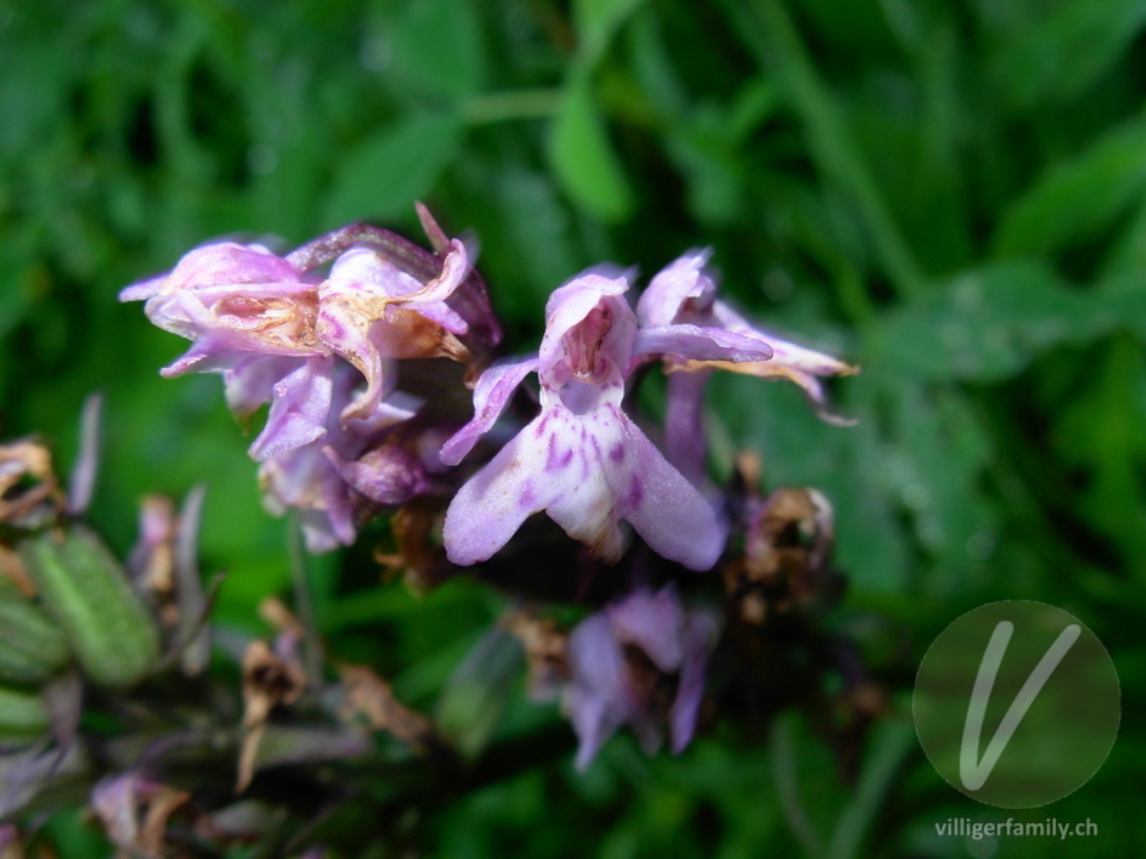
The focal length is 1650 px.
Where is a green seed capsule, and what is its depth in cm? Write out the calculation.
Position in the image: (93, 606)
Opposite edges: (46, 531), (141, 677)
Apparent size = √((141 - 46)² + (677 - 531)²) = 174 px
True size ≈ 1.0 cm
Distance = focal length × true size / apparent size = 1650 × 1.0 / 174 = 9.5 cm
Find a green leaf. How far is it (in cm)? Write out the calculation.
Position in the image: (588, 155)
Opposite edges: (566, 85), (612, 221)
Apparent size = √((612 - 566)² + (221 - 85)²) = 144 px
True size ≈ 1.2 cm
Distance = focal length × true size / apparent size = 1650 × 1.2 / 144 = 13.8 cm
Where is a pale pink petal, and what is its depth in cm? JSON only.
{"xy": [663, 503], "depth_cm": 8.0}
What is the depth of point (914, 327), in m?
0.14
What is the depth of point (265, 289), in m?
0.08
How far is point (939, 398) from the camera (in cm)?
15.1
